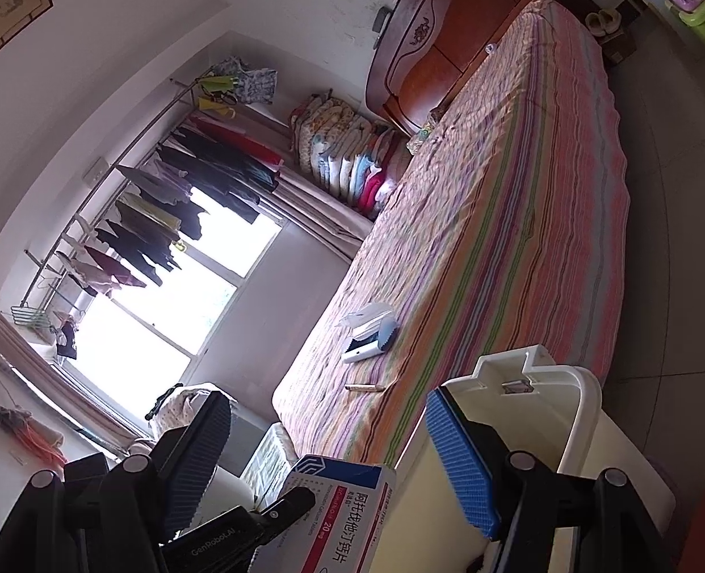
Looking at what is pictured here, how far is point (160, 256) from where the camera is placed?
2313 mm

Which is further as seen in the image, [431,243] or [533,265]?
[431,243]

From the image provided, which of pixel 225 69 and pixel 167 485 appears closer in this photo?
pixel 167 485

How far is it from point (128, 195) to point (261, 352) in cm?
168.9

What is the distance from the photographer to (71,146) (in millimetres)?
1525

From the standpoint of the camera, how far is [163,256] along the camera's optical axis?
91.45 inches

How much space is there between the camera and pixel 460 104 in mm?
1472

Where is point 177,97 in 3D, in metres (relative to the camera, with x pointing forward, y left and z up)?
(2.382, 1.448, 1.629)

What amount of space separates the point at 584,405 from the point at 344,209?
9.552 feet

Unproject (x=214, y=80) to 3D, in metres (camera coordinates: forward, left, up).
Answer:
(2.299, 1.075, 1.680)

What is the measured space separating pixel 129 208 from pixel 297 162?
155.3 centimetres

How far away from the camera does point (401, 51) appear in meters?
1.885

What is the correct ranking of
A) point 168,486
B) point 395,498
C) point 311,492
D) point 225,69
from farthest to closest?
1. point 225,69
2. point 395,498
3. point 311,492
4. point 168,486

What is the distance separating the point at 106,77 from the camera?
1575 millimetres

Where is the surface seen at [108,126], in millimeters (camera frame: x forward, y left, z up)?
(1783, 1649, 1133)

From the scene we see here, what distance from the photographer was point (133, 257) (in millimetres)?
2239

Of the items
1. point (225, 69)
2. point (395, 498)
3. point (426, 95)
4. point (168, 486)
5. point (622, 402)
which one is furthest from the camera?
point (225, 69)

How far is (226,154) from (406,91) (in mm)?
1449

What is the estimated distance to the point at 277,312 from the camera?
2.950 metres

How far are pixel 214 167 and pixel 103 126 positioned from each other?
0.967 m

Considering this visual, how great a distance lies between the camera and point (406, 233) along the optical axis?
0.902 metres

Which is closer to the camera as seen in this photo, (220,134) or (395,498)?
(395,498)

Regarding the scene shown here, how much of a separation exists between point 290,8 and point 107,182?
193.5 centimetres
